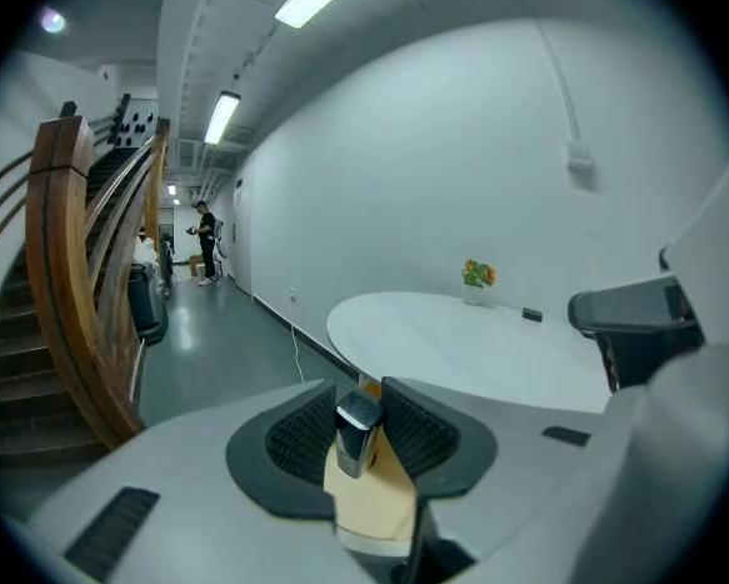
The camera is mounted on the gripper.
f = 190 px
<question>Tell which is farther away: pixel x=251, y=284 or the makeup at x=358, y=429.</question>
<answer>pixel x=251, y=284</answer>
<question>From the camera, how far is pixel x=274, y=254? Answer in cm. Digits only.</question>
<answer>178.5</answer>
